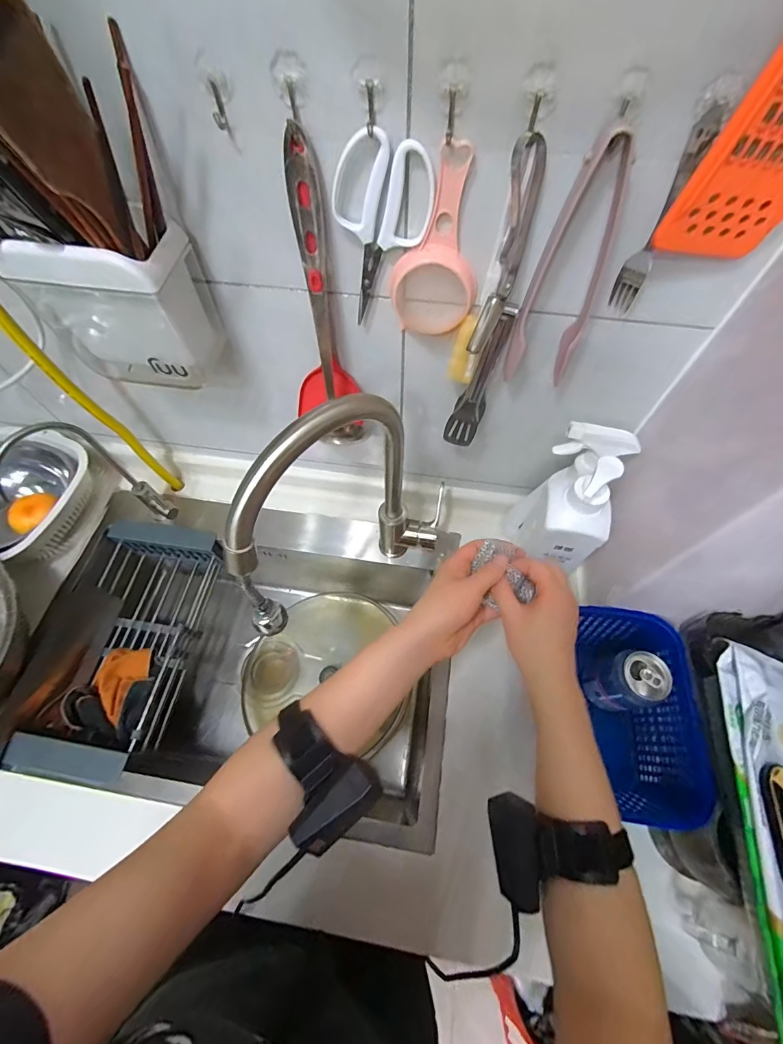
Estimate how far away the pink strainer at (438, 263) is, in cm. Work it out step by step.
Edge pixels: (443, 143), (443, 335)
True span ≈ 17.6 cm
Span in pixels = 335 − 143 = 192 px
Focal length ≈ 400 px
Distance = focal length × true span / span in pixels = 400 × 17.6 / 192 = 36.7 cm
